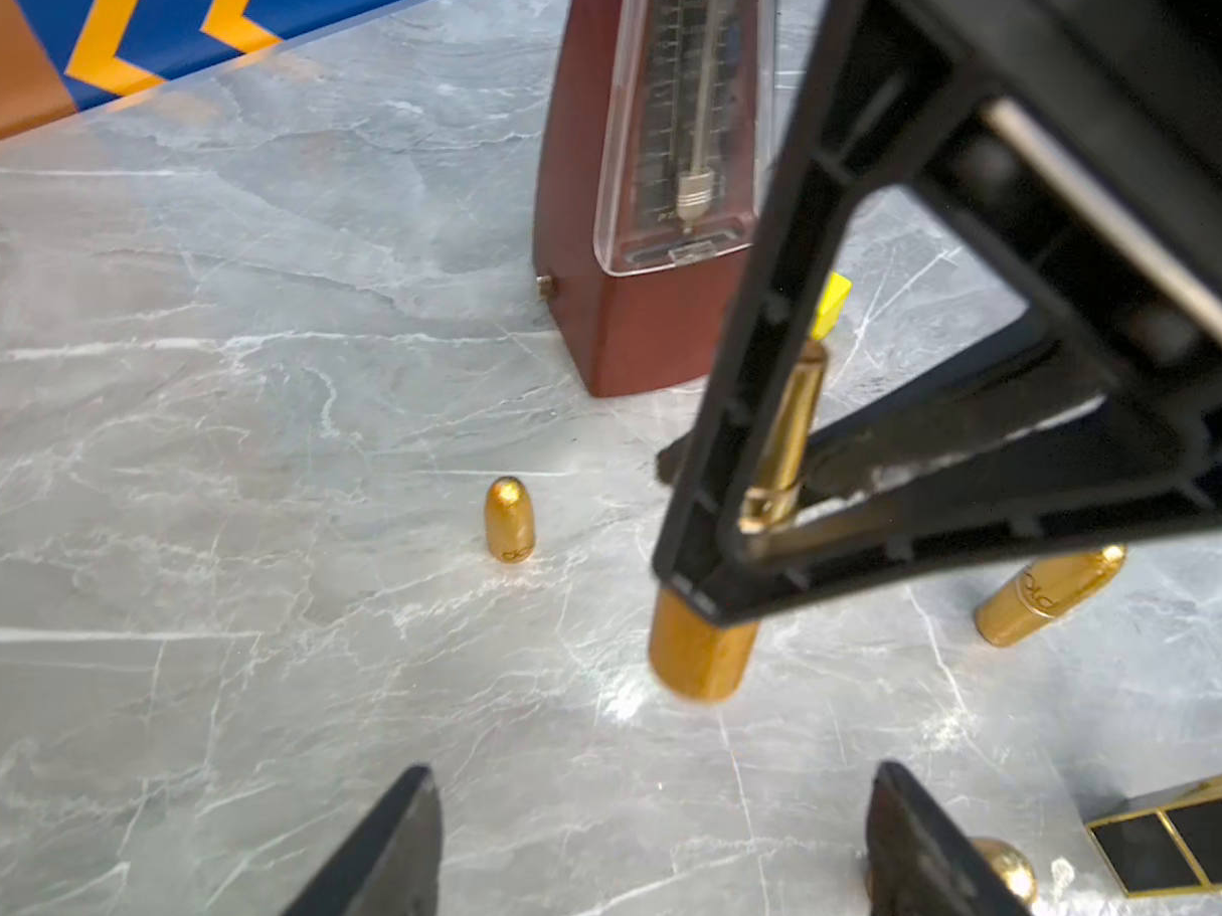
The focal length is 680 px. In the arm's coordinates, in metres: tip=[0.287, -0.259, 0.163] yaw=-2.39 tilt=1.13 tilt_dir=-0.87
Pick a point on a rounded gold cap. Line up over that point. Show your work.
Rounded gold cap: at (701, 657)
Going straight down, the gripper lands at: (599, 896)
Gap right in the image ≈ 0.007 m
Gap up in the image ≈ 0.019 m
Image right, in the arm's axes = (cos(yaw), sin(yaw)) = (cos(-2.39), sin(-2.39)) = (-0.731, -0.683)
Image up, in the arm's axes = (-sin(yaw), cos(yaw)) = (0.683, -0.731)
Move = gap right × image right + gap up × image up = 0.007 × (-0.731, -0.683) + 0.019 × (0.683, -0.731) = (0.008, -0.019) m
Target = tip + move = (0.287, -0.259) + (0.008, -0.019) = (0.295, -0.278) m
Distance to move = √(0.008² + (-0.019)²) = 0.021 m
Lined up already (within 0.02 m)? 0.021 ≥ 0.02, so no
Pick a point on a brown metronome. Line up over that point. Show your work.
Brown metronome: at (661, 99)
Going straight down, the gripper lands at: (599, 896)
Gap right in the image ≈ 0.004 m
Gap up in the image ≈ 0.215 m
Image right, in the arm's axes = (cos(yaw), sin(yaw)) = (cos(-2.39), sin(-2.39)) = (-0.731, -0.683)
Image up, in the arm's axes = (-sin(yaw), cos(yaw)) = (0.683, -0.731)
Move = gap right × image right + gap up × image up = 0.004 × (-0.731, -0.683) + 0.215 × (0.683, -0.731) = (0.144, -0.160) m
Target = tip + move = (0.287, -0.259) + (0.144, -0.160) = (0.431, -0.419) m
Distance to move = √(0.144² + (-0.160)²) = 0.215 m
Lined up already (within 0.02 m)? 0.215 ≥ 0.02, so no
